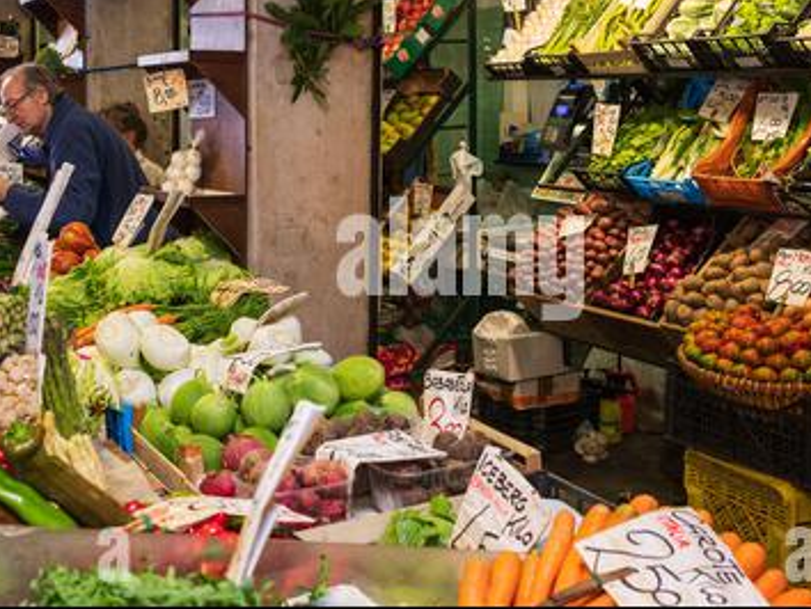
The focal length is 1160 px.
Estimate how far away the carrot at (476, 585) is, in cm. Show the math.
Edges: (475, 557), (472, 606)
Real span ~ 7.8 cm
Span in pixels = sqrt((475 - 472)**2 + (606 - 557)**2) = 49 px
Distance = focal length * real span / span in pixels = 1160 * 7.8 / 49 = 184.7 cm
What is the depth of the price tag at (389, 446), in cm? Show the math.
Edges: (315, 457), (431, 445)
Real span ~ 27.1 cm
Span in pixels = sqrt((431 - 315)**2 + (457 - 445)**2) = 117 px
Distance = focal length * real span / span in pixels = 1160 * 27.1 / 117 = 268.7 cm
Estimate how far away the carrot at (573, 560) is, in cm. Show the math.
Edges: (598, 504), (564, 589)
Real span ~ 15.0 cm
Span in pixels = sqrt((598 - 564)**2 + (589 - 504)**2) = 92 px
Distance = focal length * real span / span in pixels = 1160 * 15.0 / 92 = 189.1 cm
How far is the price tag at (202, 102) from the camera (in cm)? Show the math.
Edges: (202, 79), (202, 119)
Real span ~ 19.9 cm
Span in pixels = 119 - 79 = 40 px
Distance = focal length * real span / span in pixels = 1160 * 19.9 / 40 = 577.1 cm
